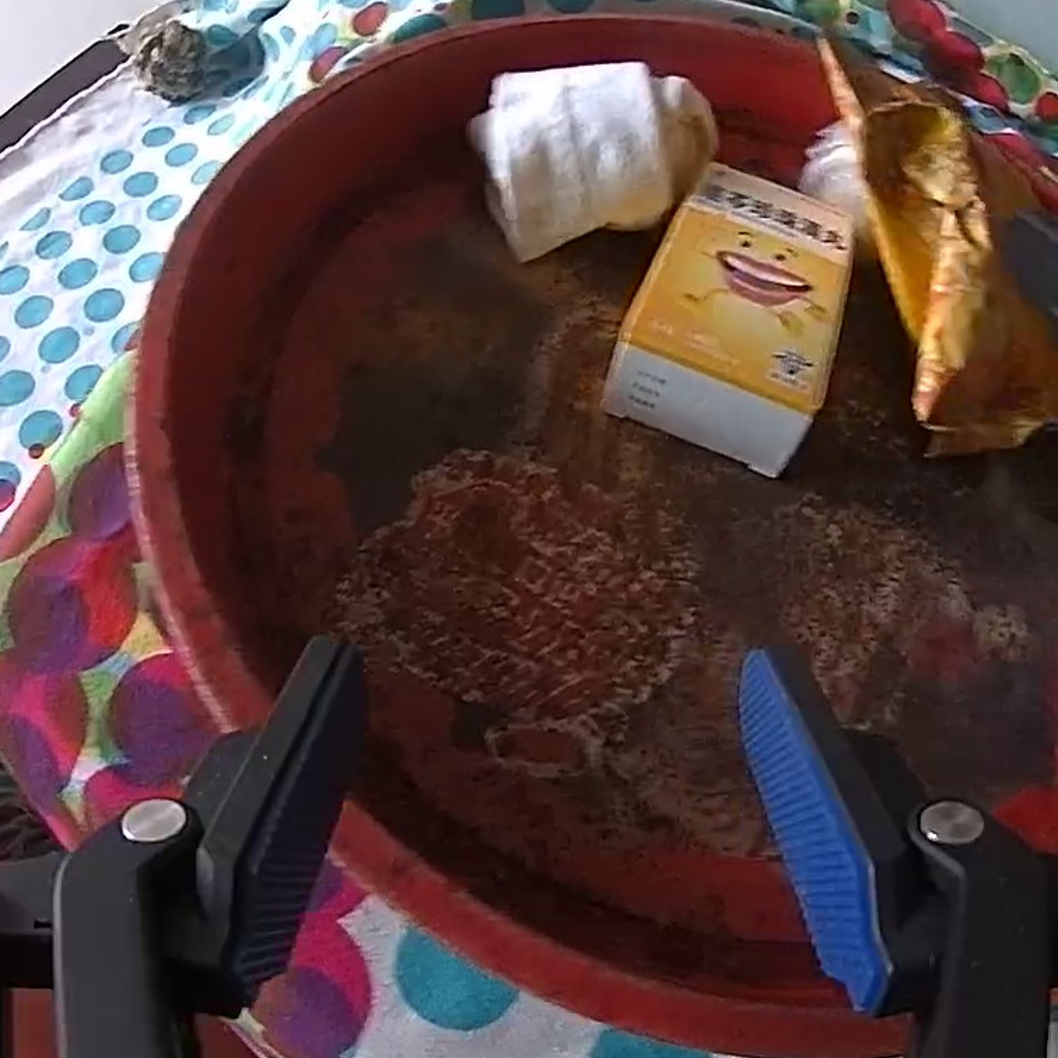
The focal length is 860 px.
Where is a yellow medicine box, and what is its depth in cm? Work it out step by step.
Location: (724, 350)
Edge pixels: (644, 280), (833, 353)
Size in the image = sqrt((833 - 644)^2 + (353 - 280)^2) = 203 px
Physical size ≈ 5.2 cm
Depth = focal length * physical size / size in the image = 860 * 5.2 / 203 = 22.0 cm
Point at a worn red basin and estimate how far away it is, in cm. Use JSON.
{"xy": [374, 445], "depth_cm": 21.1}
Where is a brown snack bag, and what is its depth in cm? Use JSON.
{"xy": [997, 375], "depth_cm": 21.7}
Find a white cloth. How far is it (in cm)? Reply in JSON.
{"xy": [584, 149], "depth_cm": 23.6}
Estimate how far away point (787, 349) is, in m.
0.21
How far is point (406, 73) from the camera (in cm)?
25.7
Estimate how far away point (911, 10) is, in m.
0.37
